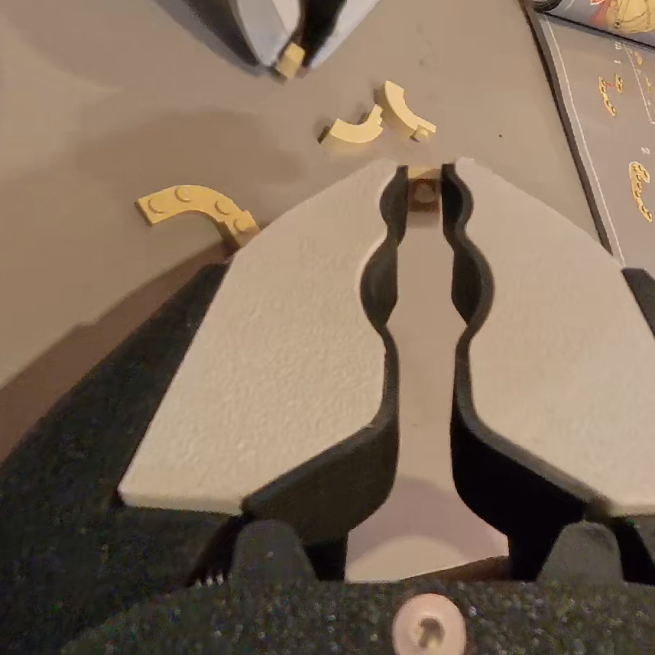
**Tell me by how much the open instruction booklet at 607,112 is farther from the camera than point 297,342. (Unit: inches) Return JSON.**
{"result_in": 7.6}

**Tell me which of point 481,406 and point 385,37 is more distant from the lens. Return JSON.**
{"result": "point 385,37"}

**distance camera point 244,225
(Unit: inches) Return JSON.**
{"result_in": 7.2}

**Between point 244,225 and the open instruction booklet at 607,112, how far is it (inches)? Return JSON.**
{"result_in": 8.2}

